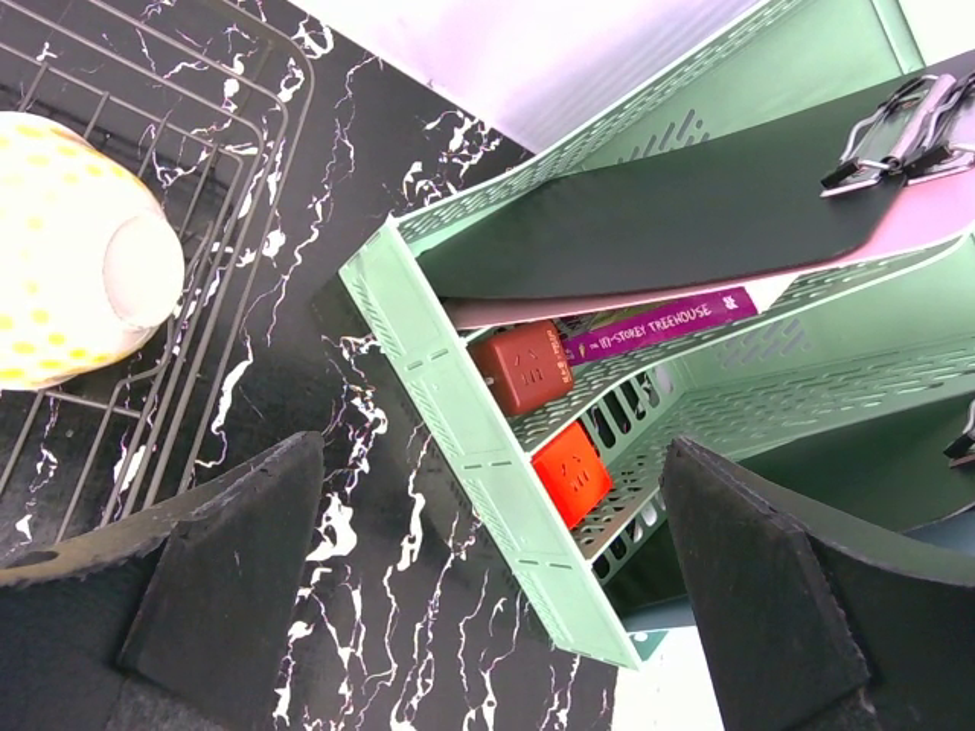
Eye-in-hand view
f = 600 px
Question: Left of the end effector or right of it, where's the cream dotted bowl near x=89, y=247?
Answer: Left, no doubt.

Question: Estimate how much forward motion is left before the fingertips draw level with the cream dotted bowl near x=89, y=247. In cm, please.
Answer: Around 11.1 centimetres forward.

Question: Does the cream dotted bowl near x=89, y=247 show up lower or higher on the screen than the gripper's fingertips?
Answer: The cream dotted bowl near x=89, y=247 is higher in the image.

